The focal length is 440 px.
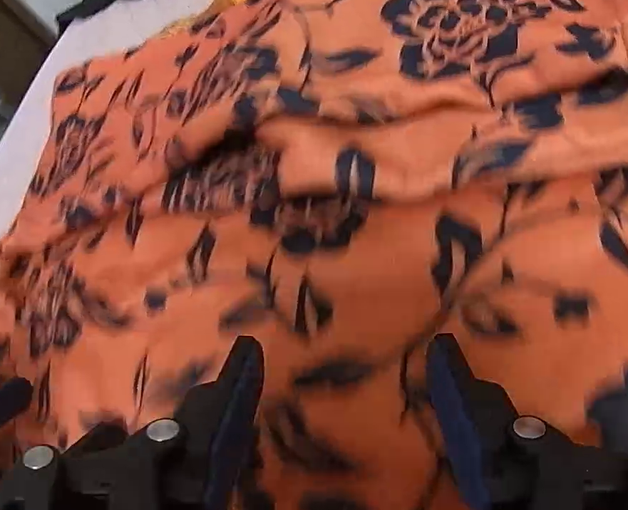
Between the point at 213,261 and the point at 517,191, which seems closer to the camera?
the point at 517,191

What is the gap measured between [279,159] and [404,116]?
0.166 ft

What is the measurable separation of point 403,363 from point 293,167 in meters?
0.08

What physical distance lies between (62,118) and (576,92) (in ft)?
1.17

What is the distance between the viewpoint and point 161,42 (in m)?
0.29

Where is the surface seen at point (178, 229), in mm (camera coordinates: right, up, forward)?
(-66, 12, 205)

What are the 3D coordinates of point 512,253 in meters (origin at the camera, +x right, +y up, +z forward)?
(0.062, 0.000, 0.128)

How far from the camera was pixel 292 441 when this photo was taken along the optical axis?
0.13 m

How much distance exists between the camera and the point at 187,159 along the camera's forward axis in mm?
204

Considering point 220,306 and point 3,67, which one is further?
point 3,67

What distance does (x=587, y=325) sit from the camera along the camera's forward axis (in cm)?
10.6

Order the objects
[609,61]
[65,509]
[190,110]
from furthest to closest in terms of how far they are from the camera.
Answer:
[190,110], [609,61], [65,509]

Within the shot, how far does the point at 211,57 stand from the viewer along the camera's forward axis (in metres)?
0.24

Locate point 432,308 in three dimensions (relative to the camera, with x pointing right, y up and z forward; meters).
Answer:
(0.037, -0.017, 0.132)

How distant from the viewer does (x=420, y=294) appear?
0.14 meters

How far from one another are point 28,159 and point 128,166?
292 mm

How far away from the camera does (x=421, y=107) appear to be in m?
0.15

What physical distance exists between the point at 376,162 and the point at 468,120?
0.125 ft

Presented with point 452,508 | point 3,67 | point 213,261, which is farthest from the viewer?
point 3,67

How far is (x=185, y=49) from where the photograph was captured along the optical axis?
266 millimetres

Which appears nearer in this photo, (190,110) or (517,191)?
(517,191)

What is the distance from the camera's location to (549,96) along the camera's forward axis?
137mm

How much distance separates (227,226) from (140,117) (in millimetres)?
122
